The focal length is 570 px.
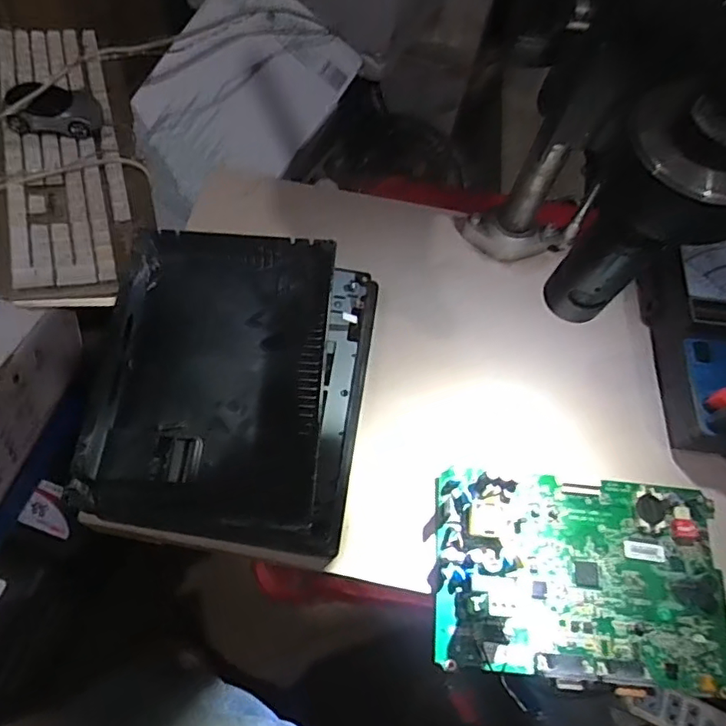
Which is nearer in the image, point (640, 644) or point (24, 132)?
point (640, 644)

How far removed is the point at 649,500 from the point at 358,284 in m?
0.237

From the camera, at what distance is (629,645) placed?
0.336m

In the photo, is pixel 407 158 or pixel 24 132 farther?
pixel 407 158

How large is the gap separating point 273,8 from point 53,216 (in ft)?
1.282

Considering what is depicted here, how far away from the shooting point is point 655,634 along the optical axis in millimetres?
340

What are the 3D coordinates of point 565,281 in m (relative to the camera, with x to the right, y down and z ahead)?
(0.095, -0.038, 0.281)

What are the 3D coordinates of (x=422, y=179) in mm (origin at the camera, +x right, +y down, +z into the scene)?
(88, -278, 904)

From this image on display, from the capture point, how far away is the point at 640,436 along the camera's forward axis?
1.364 ft

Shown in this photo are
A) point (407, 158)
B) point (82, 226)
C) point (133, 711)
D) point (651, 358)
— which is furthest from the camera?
point (407, 158)

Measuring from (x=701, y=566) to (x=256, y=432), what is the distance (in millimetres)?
284

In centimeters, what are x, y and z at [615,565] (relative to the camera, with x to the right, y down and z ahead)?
(15.5, 12.5, 35.6)

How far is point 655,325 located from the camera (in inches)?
17.26

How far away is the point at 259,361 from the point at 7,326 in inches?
11.88

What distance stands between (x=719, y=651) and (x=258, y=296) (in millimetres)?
355

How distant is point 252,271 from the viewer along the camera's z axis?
0.395m

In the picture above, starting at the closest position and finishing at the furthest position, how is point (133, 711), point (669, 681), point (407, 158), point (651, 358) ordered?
point (669, 681), point (651, 358), point (133, 711), point (407, 158)

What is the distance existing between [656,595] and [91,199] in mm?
612

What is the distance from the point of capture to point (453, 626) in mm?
332

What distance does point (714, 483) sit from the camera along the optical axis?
0.392 meters

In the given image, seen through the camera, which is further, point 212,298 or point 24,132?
point 24,132

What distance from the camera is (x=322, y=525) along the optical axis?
331 millimetres

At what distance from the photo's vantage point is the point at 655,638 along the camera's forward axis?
13.34 inches
